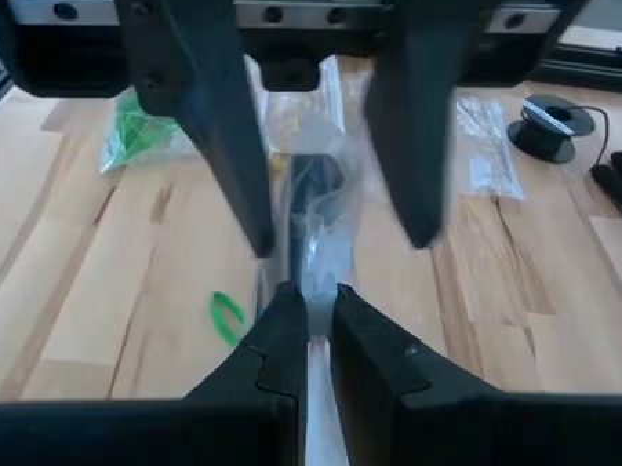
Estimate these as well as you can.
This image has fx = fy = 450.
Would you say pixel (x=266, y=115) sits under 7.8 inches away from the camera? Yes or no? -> No
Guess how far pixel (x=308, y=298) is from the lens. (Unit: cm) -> 10.2
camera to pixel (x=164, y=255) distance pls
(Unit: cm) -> 30.8
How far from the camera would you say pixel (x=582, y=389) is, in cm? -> 29.3
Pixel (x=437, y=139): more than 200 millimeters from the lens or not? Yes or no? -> No
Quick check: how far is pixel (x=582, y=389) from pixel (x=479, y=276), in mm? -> 94
